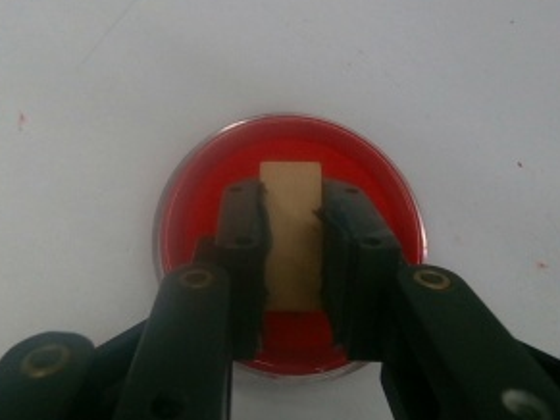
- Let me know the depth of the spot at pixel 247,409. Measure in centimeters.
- approx. 12.2cm
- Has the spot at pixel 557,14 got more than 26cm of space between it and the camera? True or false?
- false
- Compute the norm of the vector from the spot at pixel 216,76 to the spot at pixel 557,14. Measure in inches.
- approx. 5.6in
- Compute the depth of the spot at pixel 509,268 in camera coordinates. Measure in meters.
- approx. 0.143m
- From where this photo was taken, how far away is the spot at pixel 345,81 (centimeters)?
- approx. 15.5cm
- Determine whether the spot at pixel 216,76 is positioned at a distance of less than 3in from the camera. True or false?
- false
